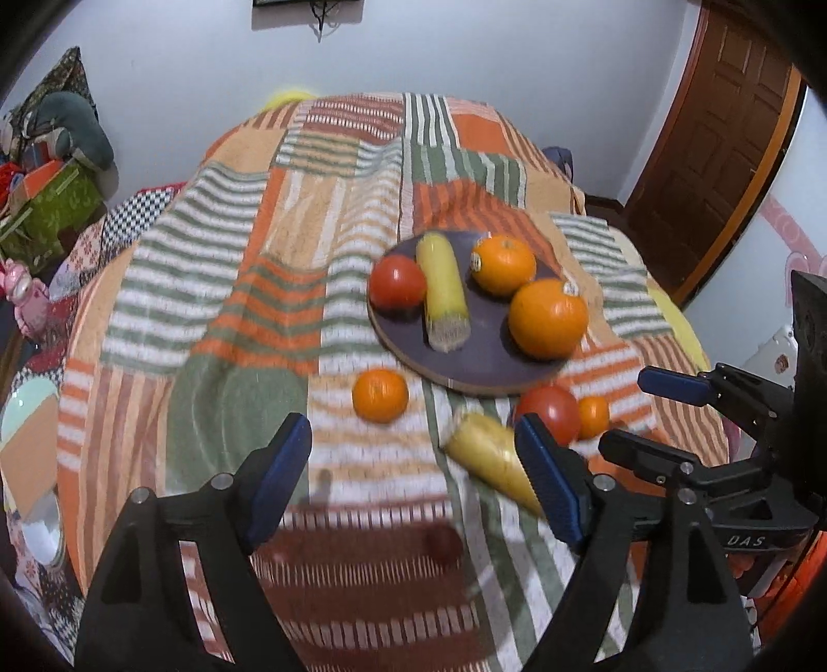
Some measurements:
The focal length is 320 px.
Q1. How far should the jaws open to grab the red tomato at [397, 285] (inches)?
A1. 1.8 in.

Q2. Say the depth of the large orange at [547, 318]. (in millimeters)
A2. 219 mm.

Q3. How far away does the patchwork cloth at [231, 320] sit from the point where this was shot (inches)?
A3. 8.5 in.

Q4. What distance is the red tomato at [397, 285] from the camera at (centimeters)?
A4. 23.7 cm.

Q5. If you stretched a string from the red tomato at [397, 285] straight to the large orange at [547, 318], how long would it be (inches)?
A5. 4.5 in.

